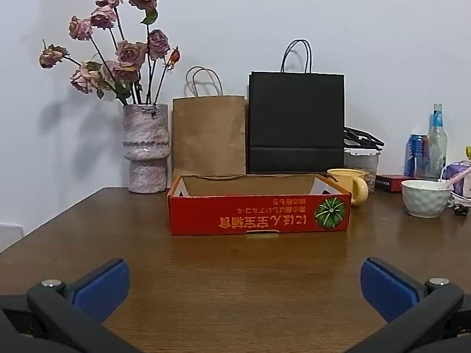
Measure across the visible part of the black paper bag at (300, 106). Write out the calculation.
True size ≈ 25.3 cm
Edge pixels: (249, 106), (344, 106)
Apparent size = 344 - 249 = 95 px
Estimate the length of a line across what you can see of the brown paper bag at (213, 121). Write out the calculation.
True size ≈ 20.9 cm
Edge pixels: (172, 121), (244, 121)
Apparent size = 244 - 172 = 72 px
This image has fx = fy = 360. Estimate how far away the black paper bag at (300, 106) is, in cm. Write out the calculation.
Distance = focal length * true size / apparent size = 360 * 25.3 / 95 = 95.9 cm
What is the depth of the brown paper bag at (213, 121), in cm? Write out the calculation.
Distance = focal length * true size / apparent size = 360 * 20.9 / 72 = 104.5 cm
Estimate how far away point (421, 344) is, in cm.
6.8
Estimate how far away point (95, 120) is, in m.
1.04
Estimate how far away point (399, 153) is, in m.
1.07
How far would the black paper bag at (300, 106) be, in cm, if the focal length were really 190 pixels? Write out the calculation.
Distance = focal length * true size / apparent size = 190 * 25.3 / 95 = 50.6 cm
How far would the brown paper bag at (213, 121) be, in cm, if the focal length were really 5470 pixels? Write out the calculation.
Distance = focal length * true size / apparent size = 5470 * 20.9 / 72 = 1587.8 cm
